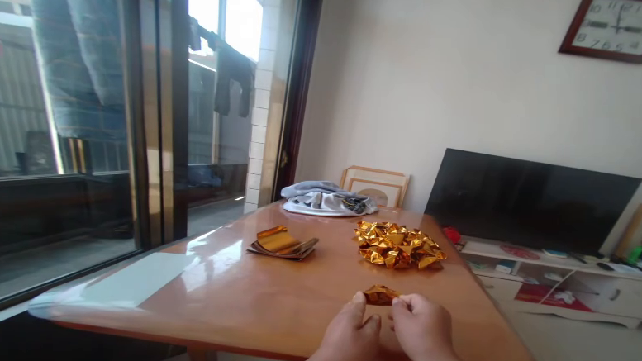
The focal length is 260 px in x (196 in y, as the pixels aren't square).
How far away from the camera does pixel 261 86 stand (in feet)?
5.86

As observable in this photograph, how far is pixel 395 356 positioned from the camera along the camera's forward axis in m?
0.36

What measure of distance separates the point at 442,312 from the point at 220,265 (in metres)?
0.52

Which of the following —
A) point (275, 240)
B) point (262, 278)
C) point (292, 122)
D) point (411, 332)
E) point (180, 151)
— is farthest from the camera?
point (292, 122)

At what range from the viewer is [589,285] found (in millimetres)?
1396

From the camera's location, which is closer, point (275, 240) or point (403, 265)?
point (403, 265)

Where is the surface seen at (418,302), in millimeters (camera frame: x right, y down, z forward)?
(138, 232, 332)

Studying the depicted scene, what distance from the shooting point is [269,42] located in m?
1.61

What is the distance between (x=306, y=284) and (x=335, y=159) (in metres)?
1.51

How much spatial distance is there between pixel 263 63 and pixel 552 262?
2358 mm

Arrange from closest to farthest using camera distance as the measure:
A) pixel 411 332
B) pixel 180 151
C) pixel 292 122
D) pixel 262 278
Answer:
1. pixel 411 332
2. pixel 262 278
3. pixel 180 151
4. pixel 292 122

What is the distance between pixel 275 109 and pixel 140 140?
35.97 inches

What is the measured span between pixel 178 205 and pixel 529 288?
2.21 m

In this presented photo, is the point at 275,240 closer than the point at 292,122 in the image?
Yes

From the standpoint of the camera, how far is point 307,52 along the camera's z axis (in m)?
1.64

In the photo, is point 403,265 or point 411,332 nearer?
point 411,332

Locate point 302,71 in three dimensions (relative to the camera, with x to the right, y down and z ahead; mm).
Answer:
(-78, -795, 1670)

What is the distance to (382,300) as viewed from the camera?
38.6cm

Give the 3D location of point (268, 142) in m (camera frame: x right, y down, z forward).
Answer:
(-0.299, -0.300, 1.780)

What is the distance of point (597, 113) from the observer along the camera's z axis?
1.39 metres

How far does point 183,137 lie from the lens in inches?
38.98

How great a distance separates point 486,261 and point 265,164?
1705 mm

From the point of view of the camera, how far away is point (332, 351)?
266 millimetres
